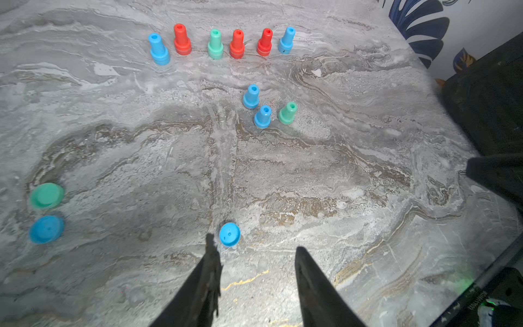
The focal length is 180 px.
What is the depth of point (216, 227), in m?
0.232
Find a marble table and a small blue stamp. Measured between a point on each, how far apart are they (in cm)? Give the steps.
Marble table: at (142, 147), depth ≈ 24.4 cm
Small blue stamp: at (229, 234), depth ≈ 23.0 cm
Gap in the image plane ≈ 15.6 cm
Depth gap = 24.4 - 23.0 = 1.4 cm
Distance = √(gap in the image plane² + depth gap²) = √(15.6² + 1.4²) = 15.7 cm
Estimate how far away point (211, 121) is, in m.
0.276
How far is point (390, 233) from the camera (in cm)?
27.6
